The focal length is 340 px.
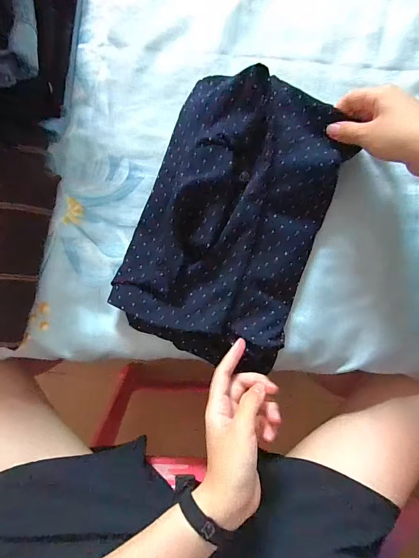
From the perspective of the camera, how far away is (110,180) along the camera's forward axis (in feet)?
1.324

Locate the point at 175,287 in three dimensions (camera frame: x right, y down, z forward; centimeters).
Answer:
(-3.7, 0.9, 37.1)

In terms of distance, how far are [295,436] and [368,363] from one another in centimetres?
17.6

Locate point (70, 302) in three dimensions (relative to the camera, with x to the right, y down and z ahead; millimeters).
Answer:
(-166, 28, 404)

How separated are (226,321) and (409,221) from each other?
0.776ft

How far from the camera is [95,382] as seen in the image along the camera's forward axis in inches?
29.38

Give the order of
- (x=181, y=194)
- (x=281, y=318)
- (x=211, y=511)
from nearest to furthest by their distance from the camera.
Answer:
(x=211, y=511) → (x=181, y=194) → (x=281, y=318)

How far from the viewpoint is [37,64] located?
0.357m

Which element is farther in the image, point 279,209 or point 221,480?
point 279,209

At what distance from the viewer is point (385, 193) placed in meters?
0.390

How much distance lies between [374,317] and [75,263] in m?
0.358

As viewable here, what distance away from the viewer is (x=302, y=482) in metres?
0.385

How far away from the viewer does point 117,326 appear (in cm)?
40.1

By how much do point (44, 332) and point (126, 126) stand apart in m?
0.265

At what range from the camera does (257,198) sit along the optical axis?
0.353 m

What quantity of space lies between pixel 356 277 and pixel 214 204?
186mm

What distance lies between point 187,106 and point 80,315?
0.270 metres

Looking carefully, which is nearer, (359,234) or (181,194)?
(181,194)

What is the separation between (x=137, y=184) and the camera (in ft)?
1.319

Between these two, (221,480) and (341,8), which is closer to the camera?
(221,480)

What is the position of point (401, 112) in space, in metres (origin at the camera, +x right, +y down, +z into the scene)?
(0.163, -0.142, 0.287)

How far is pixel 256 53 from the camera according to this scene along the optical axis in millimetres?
408

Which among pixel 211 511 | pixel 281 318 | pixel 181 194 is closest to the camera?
pixel 211 511
